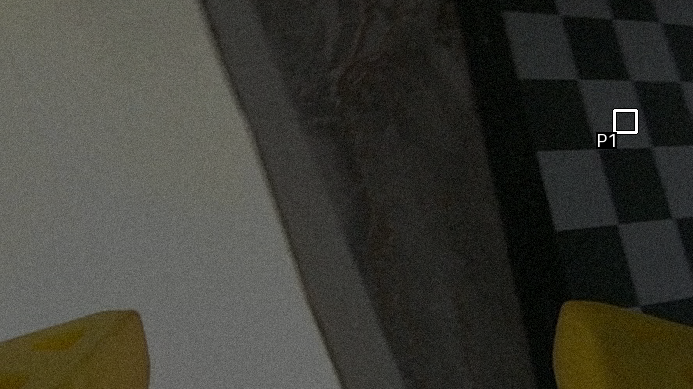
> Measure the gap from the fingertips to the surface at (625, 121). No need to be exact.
11 inches
